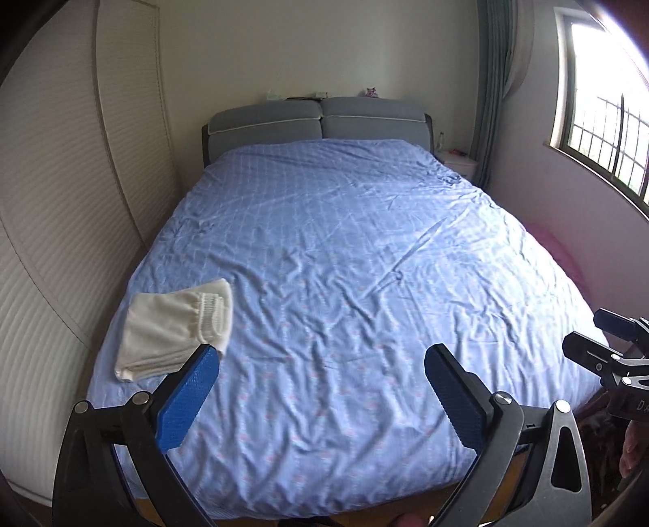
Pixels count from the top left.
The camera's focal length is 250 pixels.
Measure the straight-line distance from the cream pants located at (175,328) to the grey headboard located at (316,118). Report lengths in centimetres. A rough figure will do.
roughly 179 centimetres

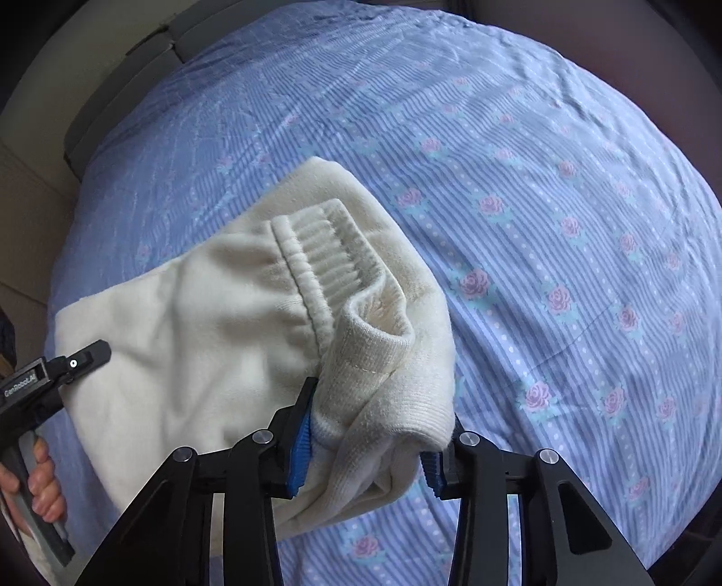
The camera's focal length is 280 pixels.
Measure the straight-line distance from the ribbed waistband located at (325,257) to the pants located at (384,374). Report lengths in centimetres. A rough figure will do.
roughly 7 centimetres

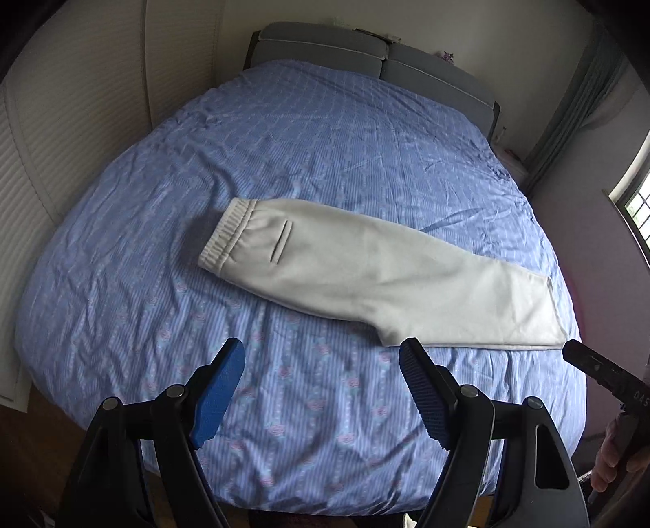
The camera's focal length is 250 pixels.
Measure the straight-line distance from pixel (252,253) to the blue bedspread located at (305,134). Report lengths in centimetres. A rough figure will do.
roughly 51 centimetres

